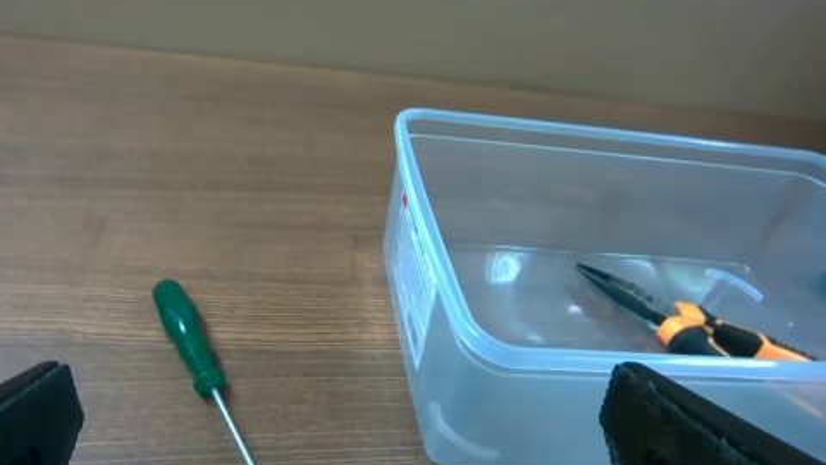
With the green screwdriver at (181,319) as the goal, is the required motion of the container at (716,219) to the left or to the right in the image? Left
which way does the container at (716,219) move in the image to get to the green screwdriver at (181,319), up or down? Down
